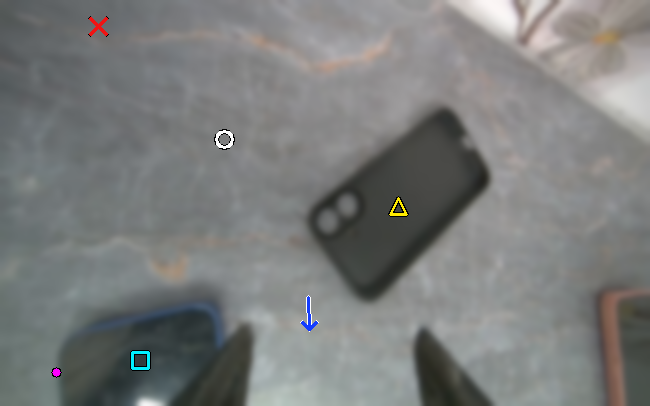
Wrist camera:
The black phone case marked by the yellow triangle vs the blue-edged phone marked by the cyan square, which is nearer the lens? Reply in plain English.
The blue-edged phone.
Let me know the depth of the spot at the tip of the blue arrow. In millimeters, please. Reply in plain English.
About 155 mm.
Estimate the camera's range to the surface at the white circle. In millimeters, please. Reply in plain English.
It's roughly 155 mm from the lens.
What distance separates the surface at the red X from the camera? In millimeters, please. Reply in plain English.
Close to 145 mm.
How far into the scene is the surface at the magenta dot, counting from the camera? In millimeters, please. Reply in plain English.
Close to 126 mm.
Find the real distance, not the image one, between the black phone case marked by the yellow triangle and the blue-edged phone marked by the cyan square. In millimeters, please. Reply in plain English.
My estimate is 174 mm.
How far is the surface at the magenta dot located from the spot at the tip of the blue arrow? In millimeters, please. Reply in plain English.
About 129 mm.
